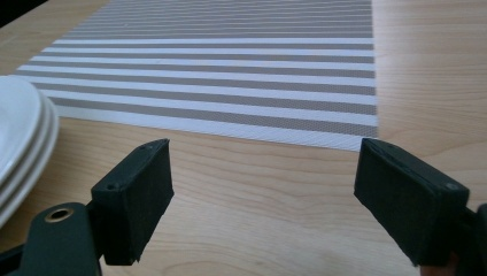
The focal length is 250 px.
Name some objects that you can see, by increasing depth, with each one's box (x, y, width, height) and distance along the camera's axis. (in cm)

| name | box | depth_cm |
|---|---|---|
| white plate | [0, 97, 52, 111] | 14.9 |
| white plate | [0, 99, 59, 129] | 15.7 |
| striped placemat | [15, 0, 363, 151] | 23.8 |

